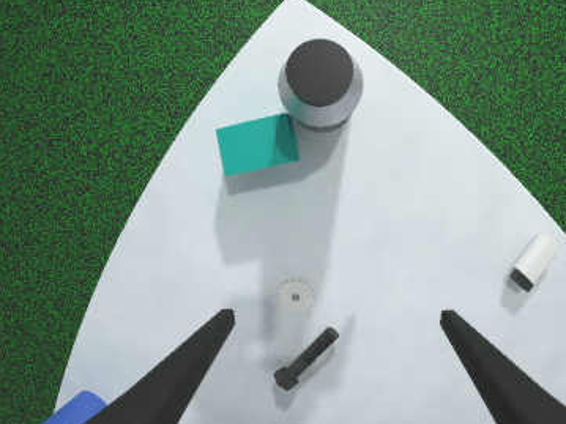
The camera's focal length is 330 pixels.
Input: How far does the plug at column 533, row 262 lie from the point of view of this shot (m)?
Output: ~0.207 m
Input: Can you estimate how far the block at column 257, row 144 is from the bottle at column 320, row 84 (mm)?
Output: ~73 mm
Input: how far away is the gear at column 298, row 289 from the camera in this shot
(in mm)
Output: ~243 mm
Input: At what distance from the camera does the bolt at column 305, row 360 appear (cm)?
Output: ~24.6 cm
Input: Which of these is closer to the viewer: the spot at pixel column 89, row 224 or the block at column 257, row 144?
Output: The block at column 257, row 144
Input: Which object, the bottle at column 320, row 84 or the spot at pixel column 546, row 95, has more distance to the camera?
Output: The spot at pixel column 546, row 95
